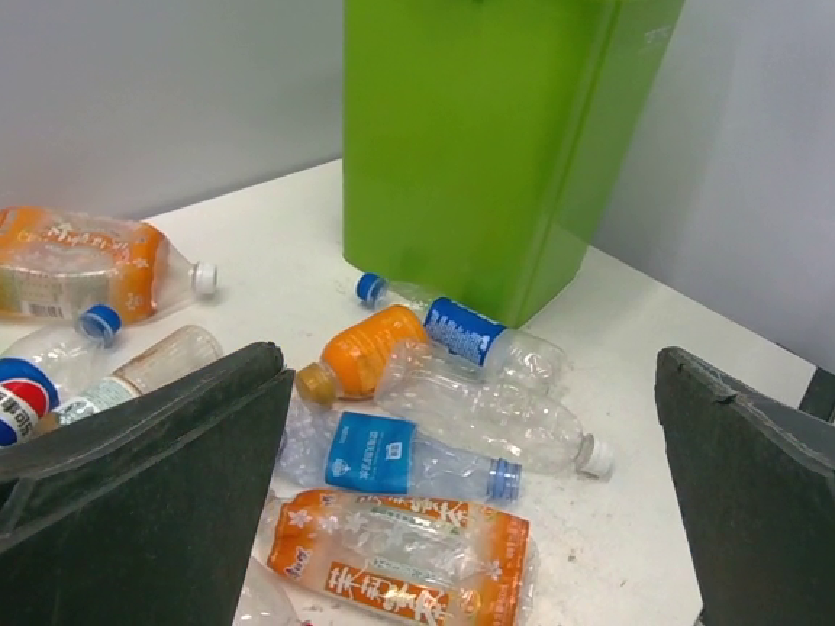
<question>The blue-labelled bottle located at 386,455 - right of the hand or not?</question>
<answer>No.</answer>
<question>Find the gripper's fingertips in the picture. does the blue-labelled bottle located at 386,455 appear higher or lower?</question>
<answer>In the picture, the blue-labelled bottle located at 386,455 appears lower than the gripper's fingertips.</answer>
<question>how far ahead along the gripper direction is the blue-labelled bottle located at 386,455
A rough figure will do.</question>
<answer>Measured along the approach axis, the fingertips are short of the blue-labelled bottle located at 386,455 by 12cm.</answer>
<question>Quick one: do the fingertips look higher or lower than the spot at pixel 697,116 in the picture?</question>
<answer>In the picture, the fingertips appear lower than the spot at pixel 697,116.</answer>
